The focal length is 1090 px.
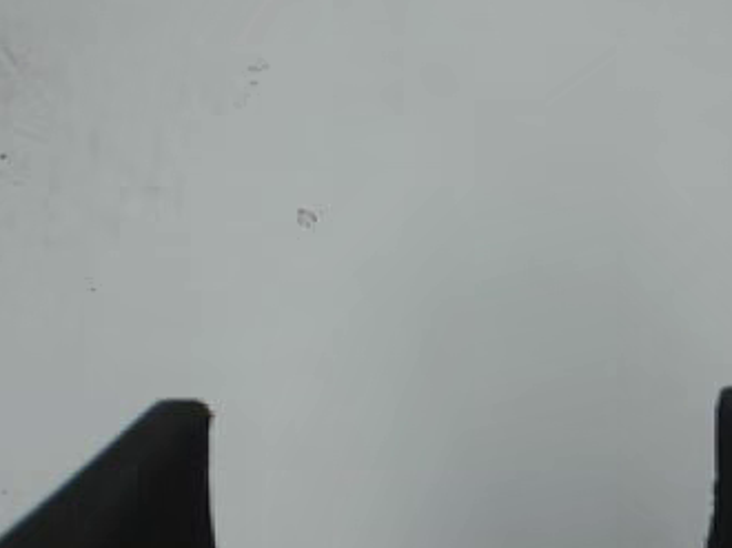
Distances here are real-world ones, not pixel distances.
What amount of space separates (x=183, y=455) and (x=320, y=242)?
307 mm

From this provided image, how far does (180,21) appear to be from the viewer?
1.598 feet

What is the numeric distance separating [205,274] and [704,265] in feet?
0.608

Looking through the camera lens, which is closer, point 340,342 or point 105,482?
point 105,482

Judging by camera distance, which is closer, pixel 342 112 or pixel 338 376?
pixel 338 376

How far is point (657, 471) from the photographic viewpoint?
35.3 centimetres

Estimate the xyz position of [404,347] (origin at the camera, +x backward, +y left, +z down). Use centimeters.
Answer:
(-38.5, -1.4, 2.6)

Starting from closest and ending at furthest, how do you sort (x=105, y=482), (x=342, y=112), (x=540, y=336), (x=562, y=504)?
(x=105, y=482), (x=562, y=504), (x=540, y=336), (x=342, y=112)

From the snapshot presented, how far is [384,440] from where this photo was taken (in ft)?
1.197

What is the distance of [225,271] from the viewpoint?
408 millimetres

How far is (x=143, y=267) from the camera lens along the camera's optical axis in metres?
0.411

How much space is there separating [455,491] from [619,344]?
0.266 feet

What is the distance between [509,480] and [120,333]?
0.145 metres

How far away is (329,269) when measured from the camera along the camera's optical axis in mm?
406

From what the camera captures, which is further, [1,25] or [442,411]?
[1,25]

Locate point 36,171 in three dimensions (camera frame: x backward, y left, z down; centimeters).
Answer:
(-43.9, 12.7, -4.0)

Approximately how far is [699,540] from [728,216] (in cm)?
13.4

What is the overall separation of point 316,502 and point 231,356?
2.50 inches

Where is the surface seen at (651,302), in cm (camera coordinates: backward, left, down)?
(-39.1, -10.4, 1.1)

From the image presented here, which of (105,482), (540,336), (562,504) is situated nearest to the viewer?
(105,482)

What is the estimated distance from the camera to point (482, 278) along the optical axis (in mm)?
400

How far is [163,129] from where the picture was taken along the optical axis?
17.71 inches

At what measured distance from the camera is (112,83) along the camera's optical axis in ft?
1.529
